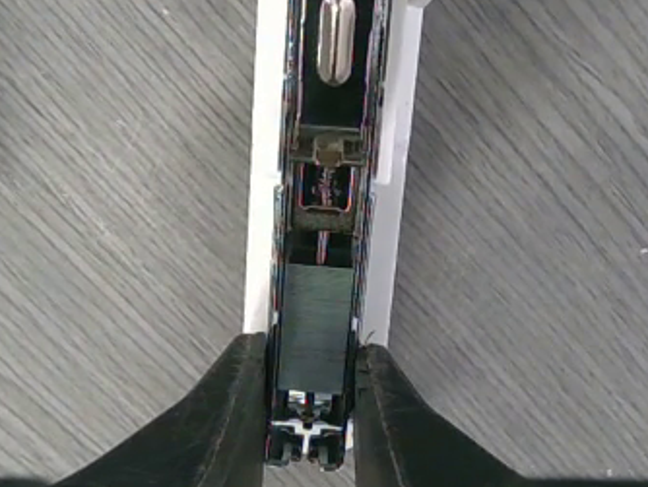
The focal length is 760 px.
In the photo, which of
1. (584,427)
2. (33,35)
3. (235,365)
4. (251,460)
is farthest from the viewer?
(584,427)

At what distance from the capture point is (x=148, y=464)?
8.4 cm

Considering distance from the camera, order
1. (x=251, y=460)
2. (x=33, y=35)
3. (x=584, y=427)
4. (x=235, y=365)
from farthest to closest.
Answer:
(x=584, y=427), (x=33, y=35), (x=235, y=365), (x=251, y=460)

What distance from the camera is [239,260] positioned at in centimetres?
16.0

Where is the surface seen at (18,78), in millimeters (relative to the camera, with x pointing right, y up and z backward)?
(-60, 32, -149)

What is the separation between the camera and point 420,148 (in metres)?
0.15

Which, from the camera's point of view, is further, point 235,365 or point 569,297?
point 569,297

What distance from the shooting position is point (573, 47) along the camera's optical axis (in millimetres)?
148

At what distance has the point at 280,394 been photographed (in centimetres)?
14.1

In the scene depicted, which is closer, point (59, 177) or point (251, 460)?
point (251, 460)

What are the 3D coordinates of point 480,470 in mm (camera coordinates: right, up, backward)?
(17, -25, -83)

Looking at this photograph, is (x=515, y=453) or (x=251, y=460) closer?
(x=251, y=460)

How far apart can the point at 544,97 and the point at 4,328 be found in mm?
123

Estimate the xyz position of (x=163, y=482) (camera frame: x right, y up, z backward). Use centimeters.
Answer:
(-1.7, -2.5, -7.9)

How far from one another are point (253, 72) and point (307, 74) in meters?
0.03

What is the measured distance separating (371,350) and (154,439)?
0.173 ft

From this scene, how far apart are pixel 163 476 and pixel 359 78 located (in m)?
0.07

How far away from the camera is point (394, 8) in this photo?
122 mm

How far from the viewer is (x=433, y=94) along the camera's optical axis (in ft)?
0.49

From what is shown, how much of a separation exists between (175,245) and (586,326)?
3.53 inches

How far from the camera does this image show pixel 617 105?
0.497 feet

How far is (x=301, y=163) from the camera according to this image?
0.433ft

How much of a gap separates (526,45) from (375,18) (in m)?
0.04
